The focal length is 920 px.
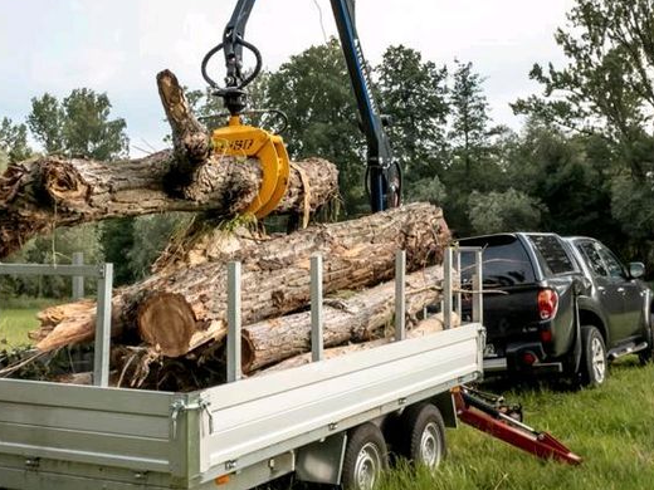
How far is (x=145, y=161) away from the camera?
6.05 meters

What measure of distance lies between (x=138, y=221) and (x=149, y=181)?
106ft

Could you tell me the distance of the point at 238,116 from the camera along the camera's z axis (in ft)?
24.9

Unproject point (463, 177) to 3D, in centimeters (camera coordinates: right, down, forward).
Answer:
(693, -344, 4686)

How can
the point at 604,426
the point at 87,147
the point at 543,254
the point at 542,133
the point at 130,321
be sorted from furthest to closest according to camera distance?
the point at 87,147, the point at 542,133, the point at 543,254, the point at 604,426, the point at 130,321

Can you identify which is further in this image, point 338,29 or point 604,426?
point 338,29

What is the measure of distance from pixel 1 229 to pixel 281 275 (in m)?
1.67

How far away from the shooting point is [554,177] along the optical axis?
42.9m

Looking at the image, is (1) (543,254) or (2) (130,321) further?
(1) (543,254)

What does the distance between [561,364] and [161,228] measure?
948 inches

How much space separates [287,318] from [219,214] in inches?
65.7

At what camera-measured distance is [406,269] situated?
25.5ft

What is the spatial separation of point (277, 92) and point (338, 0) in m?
36.0

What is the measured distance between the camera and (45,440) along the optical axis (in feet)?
13.5

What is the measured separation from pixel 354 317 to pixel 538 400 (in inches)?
143

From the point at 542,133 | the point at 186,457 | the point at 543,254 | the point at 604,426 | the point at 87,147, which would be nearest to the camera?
the point at 186,457

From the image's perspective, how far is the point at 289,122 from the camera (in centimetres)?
4420

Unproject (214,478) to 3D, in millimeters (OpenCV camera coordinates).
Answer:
(-478, 986, 3962)

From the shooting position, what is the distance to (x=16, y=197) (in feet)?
16.9

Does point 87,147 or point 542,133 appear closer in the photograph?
point 542,133

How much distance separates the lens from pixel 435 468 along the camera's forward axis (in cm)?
601

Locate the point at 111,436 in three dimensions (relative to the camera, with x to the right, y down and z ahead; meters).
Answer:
(-0.91, 0.81, 3.94)

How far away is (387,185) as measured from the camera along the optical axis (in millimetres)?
10704
